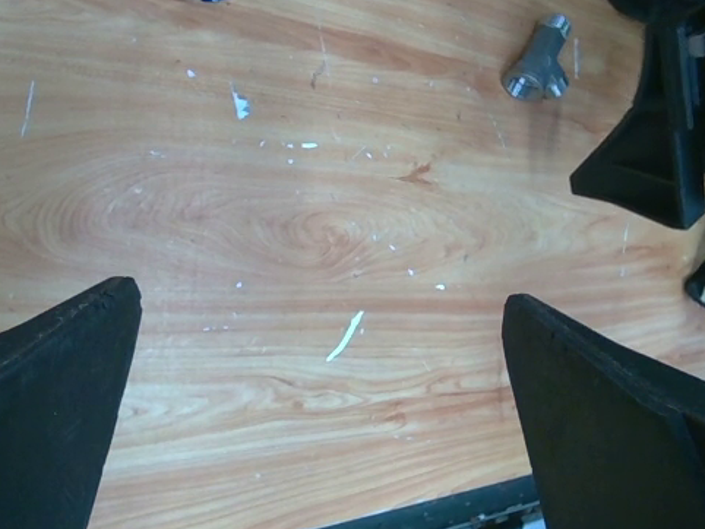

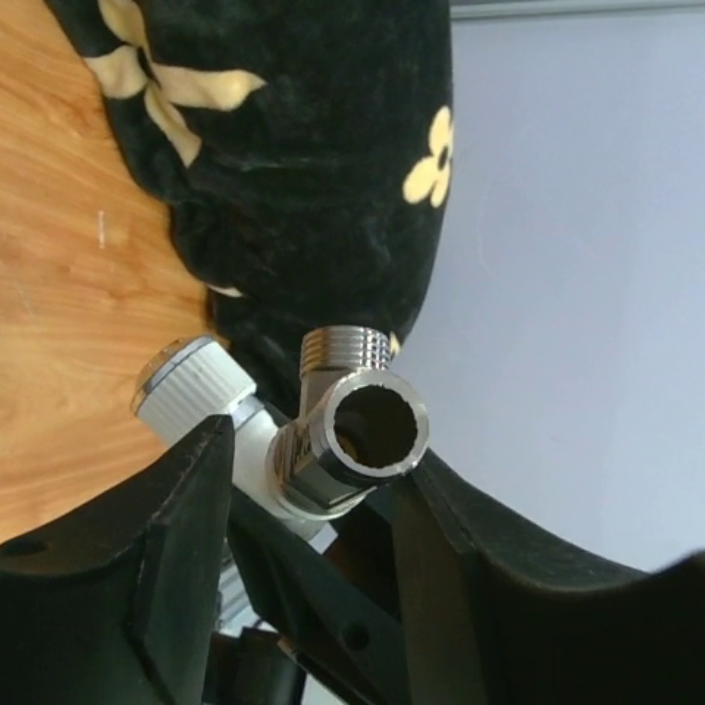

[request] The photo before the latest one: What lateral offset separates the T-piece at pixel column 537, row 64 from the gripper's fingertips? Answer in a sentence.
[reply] Measured sideways from the fingers, the position of the T-piece at pixel column 537, row 64 is 12.6cm right.
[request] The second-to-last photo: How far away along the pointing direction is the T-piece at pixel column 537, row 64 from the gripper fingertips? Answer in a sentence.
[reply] The forward offset of the T-piece at pixel column 537, row 64 from the gripper's fingertips along the gripper's axis is 24.0cm.
